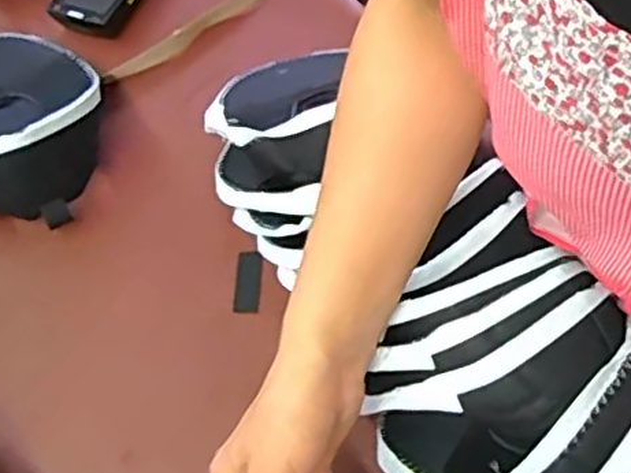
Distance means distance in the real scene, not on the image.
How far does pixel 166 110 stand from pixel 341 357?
38.9 cm

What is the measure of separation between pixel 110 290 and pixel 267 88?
0.223 metres

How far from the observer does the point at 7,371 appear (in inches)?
26.01

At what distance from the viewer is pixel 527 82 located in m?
0.281

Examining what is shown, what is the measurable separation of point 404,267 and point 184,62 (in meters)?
0.400

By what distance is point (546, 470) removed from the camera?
1.359 ft

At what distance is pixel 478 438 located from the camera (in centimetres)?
50.7

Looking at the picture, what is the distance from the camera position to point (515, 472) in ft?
1.369

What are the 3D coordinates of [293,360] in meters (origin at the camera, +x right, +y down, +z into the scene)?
(-0.010, 0.069, 0.441)

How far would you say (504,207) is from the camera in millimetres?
522

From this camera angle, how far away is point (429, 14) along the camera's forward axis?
0.415 meters

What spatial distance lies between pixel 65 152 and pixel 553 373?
442mm

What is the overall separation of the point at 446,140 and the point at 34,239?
1.319 ft

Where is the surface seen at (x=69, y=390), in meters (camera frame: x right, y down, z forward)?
(-0.196, 0.126, 0.670)

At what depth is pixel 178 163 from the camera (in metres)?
0.747

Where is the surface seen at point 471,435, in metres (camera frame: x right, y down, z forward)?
(0.106, 0.133, 0.508)

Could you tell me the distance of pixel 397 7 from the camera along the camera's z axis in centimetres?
41.4
